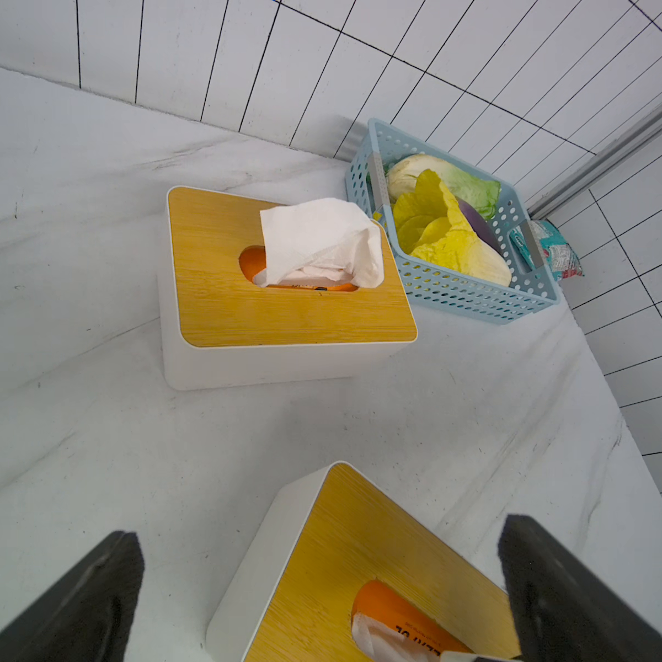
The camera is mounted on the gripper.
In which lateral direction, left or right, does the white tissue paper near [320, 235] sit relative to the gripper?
right
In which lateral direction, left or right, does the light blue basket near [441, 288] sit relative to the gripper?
right
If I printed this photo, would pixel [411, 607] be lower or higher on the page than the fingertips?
lower
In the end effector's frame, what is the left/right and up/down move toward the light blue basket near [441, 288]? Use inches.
right: 6.8 in and down: 2.8 in
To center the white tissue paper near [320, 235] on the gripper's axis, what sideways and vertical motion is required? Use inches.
right: 0.6 in and up: 1.1 in
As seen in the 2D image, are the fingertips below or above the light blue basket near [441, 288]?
below
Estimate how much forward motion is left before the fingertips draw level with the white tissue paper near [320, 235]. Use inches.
7.7 in
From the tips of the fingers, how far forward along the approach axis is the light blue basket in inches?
14.4 in
